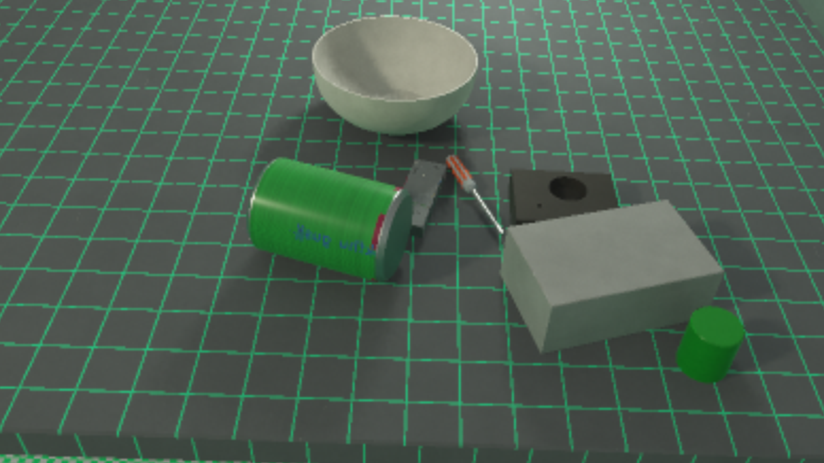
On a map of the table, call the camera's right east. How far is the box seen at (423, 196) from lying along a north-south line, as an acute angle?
13 degrees
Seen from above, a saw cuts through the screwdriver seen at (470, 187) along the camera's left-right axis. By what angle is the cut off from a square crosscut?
23 degrees
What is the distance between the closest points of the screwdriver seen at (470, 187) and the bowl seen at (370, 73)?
31 mm
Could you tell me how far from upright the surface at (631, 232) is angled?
90 degrees
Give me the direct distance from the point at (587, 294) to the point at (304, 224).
210 mm
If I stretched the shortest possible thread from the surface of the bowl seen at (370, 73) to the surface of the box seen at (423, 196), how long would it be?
27 mm
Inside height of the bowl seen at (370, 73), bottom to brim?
61 mm
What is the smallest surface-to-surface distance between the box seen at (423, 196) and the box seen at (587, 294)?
73 mm
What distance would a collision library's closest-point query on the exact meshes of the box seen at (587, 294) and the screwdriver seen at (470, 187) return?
38 mm
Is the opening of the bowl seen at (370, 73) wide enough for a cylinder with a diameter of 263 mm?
No
